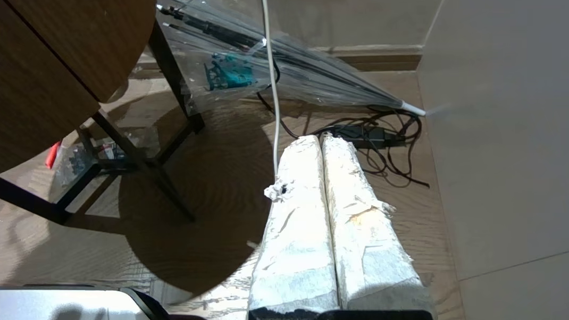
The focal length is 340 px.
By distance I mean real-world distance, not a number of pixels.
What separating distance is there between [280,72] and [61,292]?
53.7 centimetres

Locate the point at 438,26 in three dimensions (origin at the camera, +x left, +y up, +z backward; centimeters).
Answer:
(-32.3, 27.9, -72.0)

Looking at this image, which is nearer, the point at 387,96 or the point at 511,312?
the point at 511,312

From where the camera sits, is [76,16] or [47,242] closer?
[76,16]

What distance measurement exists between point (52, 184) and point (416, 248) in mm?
789

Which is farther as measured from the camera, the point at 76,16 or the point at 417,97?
the point at 417,97

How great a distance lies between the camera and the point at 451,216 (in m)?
0.67

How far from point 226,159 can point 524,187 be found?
54.9 cm

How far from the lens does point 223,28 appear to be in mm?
690

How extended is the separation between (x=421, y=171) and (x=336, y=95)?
25.4 centimetres

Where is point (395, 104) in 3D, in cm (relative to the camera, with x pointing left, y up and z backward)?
(-25.8, 12.7, -79.7)

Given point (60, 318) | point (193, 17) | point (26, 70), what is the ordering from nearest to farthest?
point (26, 70), point (60, 318), point (193, 17)

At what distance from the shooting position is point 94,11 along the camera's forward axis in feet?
0.94

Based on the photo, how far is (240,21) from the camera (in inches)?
27.20

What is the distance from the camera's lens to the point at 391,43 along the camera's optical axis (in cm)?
81.0

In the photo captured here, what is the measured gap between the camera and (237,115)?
815 mm

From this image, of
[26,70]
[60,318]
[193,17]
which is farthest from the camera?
[193,17]

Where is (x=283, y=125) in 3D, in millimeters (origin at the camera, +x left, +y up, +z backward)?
(1, 79, -807)

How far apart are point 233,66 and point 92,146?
359mm

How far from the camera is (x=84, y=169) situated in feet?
2.42

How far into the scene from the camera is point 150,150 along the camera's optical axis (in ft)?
2.53

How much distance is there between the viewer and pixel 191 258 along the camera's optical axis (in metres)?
0.67

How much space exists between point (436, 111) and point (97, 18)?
65.2cm
